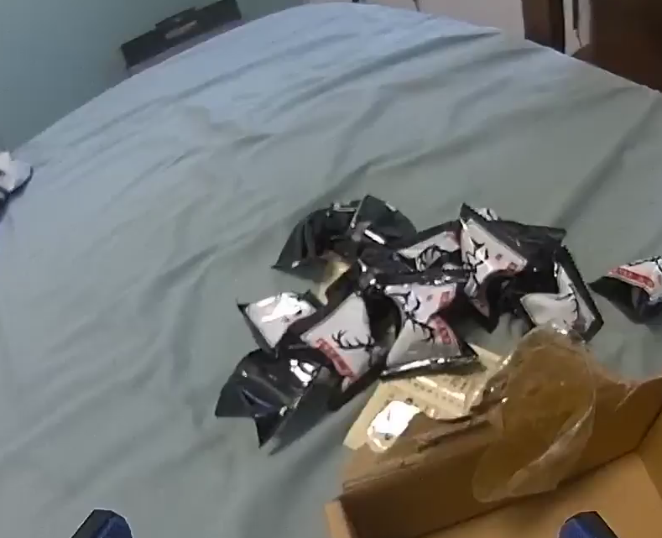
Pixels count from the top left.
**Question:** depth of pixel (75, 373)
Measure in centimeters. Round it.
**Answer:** 37 centimeters

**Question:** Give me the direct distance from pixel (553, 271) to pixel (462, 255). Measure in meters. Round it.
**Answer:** 0.06 meters

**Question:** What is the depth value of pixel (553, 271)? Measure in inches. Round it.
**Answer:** 12 inches

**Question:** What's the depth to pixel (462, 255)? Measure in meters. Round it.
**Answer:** 0.31 meters

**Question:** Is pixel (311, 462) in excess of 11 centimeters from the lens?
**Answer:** yes

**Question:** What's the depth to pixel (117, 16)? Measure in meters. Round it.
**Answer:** 1.52 meters

